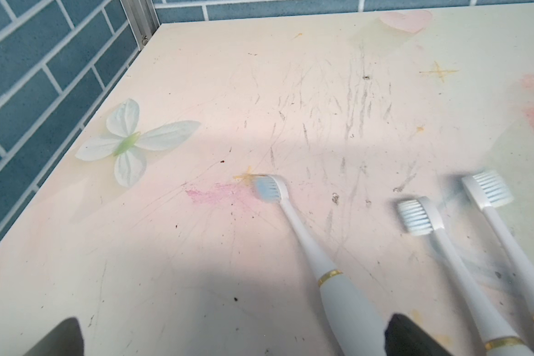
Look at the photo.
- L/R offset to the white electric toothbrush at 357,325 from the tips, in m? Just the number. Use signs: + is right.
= +0.064
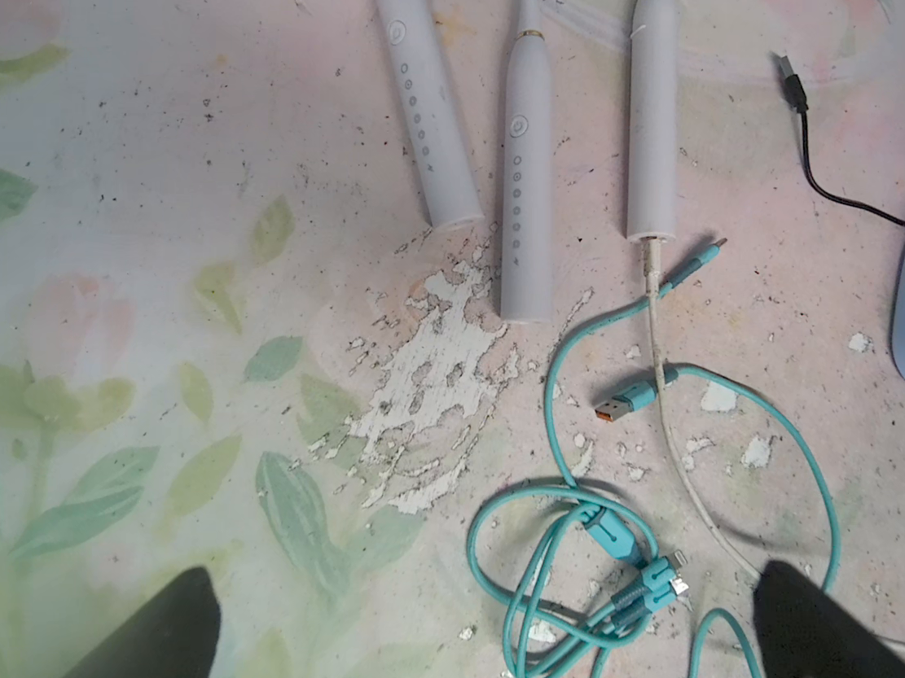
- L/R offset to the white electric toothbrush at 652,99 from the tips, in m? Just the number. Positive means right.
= +0.087
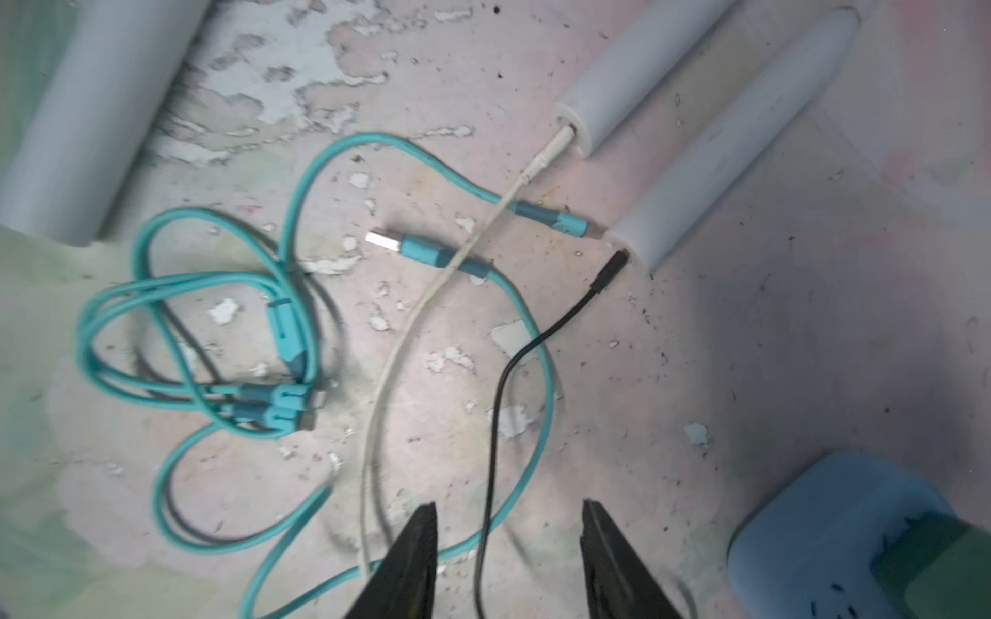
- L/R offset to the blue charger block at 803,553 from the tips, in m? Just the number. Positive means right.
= +0.132
